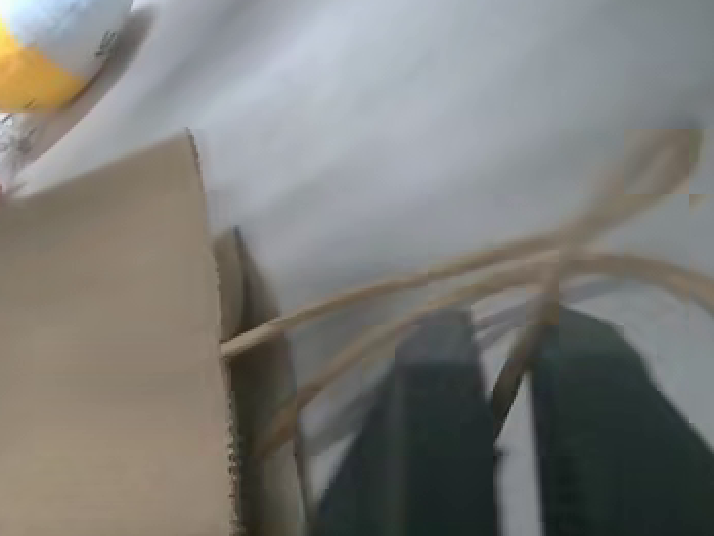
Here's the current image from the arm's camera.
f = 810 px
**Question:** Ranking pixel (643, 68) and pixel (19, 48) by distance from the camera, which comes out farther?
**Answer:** Pixel (19, 48).

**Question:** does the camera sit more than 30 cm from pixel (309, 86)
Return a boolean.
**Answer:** False

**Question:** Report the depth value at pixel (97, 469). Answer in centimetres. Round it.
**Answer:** 14 cm.

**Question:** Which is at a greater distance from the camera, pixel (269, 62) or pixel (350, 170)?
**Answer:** Pixel (269, 62).

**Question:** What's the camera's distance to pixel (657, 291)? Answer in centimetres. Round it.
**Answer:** 13 cm.

